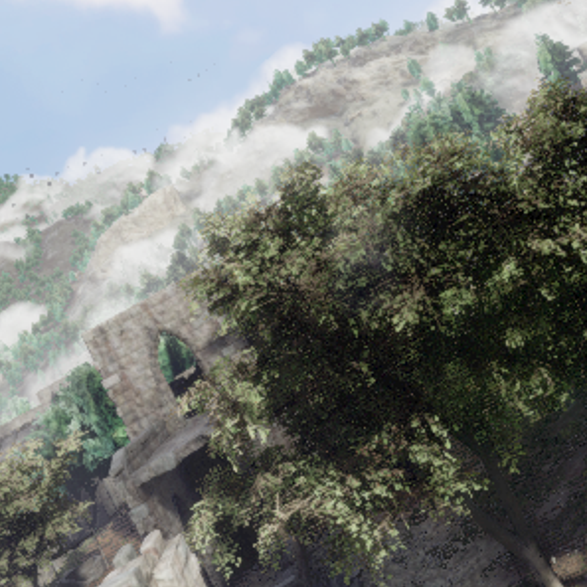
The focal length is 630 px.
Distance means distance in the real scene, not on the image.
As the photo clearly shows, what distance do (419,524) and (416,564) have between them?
1.85 metres

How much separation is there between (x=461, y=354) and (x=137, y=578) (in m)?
6.80

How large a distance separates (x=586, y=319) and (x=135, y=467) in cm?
1573

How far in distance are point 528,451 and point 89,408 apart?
24777mm

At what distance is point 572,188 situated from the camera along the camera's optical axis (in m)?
11.1

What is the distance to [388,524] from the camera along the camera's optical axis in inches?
491

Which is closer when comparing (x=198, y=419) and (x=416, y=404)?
(x=416, y=404)

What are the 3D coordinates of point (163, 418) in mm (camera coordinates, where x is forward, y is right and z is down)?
(26817, -5358, 4766)

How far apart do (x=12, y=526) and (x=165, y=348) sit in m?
20.6

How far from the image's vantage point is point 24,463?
28.2 m

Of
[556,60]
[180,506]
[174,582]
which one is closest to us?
[174,582]

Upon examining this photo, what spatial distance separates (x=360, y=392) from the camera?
42.5 feet

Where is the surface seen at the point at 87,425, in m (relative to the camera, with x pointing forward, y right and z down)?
(36.00, -11.30, 6.85)

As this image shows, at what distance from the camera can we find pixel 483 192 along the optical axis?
11.8 meters

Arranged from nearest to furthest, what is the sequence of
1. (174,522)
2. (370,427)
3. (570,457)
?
(370,427) → (570,457) → (174,522)

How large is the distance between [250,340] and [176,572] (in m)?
16.2

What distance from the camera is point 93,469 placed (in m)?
42.1

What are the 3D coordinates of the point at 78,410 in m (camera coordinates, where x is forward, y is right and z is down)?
(35.85, -11.85, 6.01)

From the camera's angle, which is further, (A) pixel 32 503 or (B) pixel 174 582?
(A) pixel 32 503

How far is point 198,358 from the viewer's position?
26.7 meters

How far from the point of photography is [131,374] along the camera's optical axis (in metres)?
26.8

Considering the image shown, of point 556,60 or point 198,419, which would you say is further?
point 556,60

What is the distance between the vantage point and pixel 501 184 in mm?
11917
